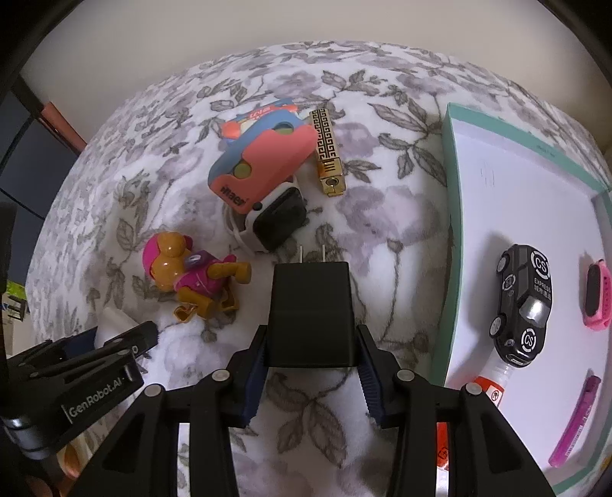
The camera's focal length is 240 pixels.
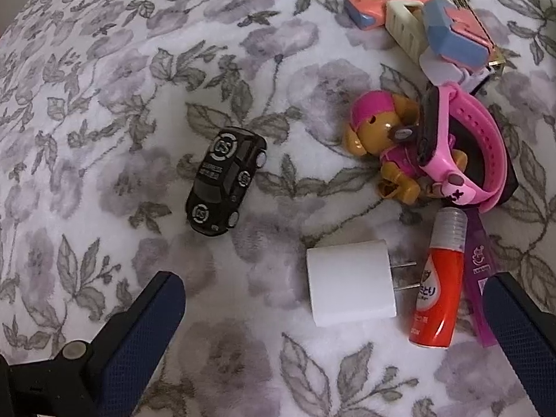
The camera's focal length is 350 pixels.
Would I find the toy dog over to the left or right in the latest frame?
right
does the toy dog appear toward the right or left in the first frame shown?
left
